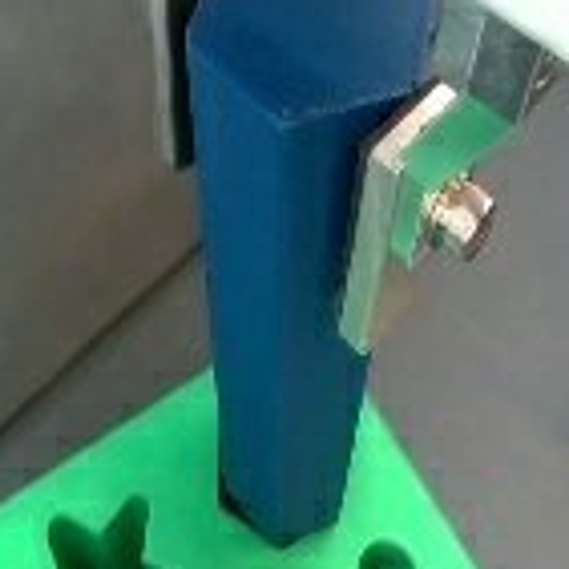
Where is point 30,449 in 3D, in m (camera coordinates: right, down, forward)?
(-0.125, 0.061, 0.299)

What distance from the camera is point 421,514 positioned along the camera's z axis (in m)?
0.241

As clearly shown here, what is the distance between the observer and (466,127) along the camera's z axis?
113mm

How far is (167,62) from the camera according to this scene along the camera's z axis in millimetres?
144

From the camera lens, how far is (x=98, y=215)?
328 millimetres

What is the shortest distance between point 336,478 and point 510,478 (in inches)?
5.07

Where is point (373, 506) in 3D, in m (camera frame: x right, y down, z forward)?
(0.034, 0.064, 0.242)

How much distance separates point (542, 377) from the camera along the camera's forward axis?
0.336 meters

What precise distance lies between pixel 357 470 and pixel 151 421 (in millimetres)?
84

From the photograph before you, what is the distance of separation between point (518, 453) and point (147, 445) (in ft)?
0.596

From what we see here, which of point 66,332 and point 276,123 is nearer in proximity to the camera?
point 276,123

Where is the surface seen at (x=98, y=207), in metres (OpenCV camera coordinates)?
(-0.097, -0.030, 0.328)

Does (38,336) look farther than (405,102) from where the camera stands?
Yes

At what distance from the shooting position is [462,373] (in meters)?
0.335

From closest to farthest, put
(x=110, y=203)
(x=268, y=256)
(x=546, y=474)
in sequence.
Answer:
1. (x=268, y=256)
2. (x=546, y=474)
3. (x=110, y=203)

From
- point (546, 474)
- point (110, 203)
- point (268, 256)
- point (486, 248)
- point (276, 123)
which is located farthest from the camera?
point (486, 248)

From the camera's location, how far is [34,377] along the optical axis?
1.011 feet

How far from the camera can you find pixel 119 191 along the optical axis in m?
0.335

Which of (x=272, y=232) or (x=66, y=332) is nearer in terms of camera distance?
(x=272, y=232)

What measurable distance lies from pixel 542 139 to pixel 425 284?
0.131 m

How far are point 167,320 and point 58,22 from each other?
0.416ft

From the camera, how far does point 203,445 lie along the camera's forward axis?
0.823 ft

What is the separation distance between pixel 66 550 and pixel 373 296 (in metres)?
0.172
